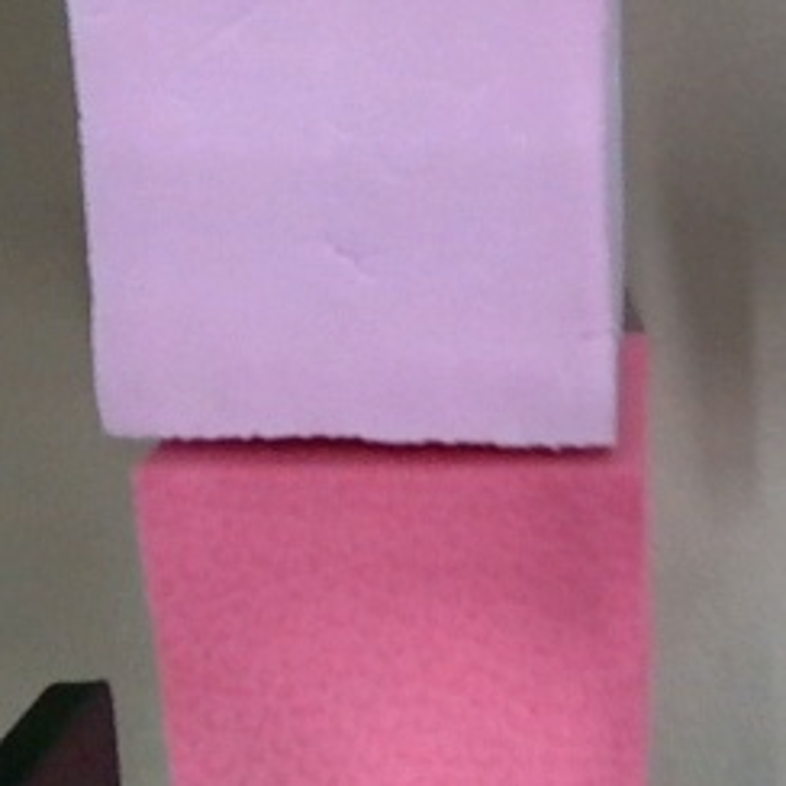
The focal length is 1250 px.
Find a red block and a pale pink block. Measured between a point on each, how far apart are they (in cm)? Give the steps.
Red block: pixel (404, 681), depth ≈ 14.7 cm
Pale pink block: pixel (355, 153), depth ≈ 13.9 cm
Difference in the image plane ≈ 6.2 cm
Depth difference = 14.7 - 13.9 = 0.8 cm
Distance = √(difference in the image plane² + depth difference²) = √(6.2² + 0.8²) = 6.3 cm
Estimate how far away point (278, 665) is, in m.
0.15
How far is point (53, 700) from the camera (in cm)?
13.9
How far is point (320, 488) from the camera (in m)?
0.14
